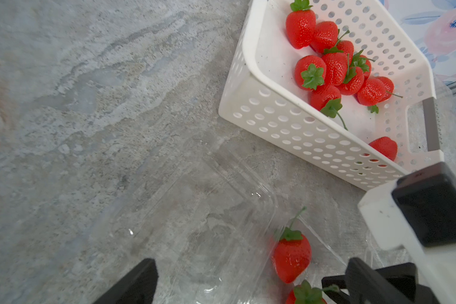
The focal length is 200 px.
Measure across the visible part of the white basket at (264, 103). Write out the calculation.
True size: about 22.2 cm
Edge pixels: (304, 159), (382, 6)
Apparent size = sqrt((382 - 304)^2 + (159 - 6)^2) = 172 px
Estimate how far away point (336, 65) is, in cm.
26.9
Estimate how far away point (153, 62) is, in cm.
17.9
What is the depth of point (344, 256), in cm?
24.5
